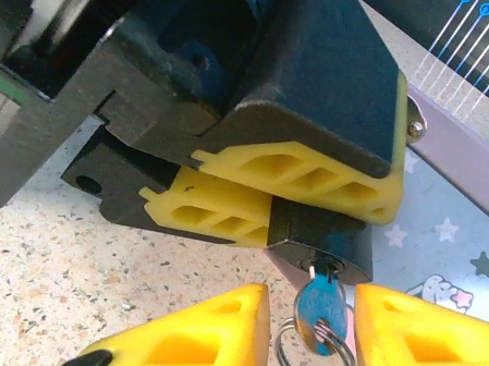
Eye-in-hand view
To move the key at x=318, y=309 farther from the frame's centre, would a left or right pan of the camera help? left
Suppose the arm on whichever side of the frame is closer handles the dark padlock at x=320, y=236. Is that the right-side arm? yes
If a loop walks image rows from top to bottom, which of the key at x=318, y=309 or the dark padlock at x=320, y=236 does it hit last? the key
